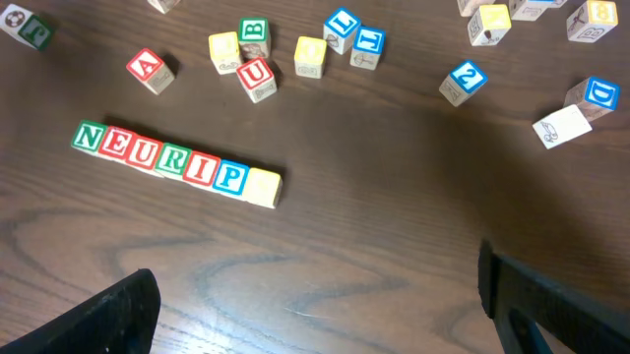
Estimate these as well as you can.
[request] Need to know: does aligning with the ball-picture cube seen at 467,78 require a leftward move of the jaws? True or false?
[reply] False.
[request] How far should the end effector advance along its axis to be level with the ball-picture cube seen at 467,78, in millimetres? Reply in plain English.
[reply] The forward distance from the fingertips along the tool axis to the ball-picture cube seen at 467,78 is 267 mm.
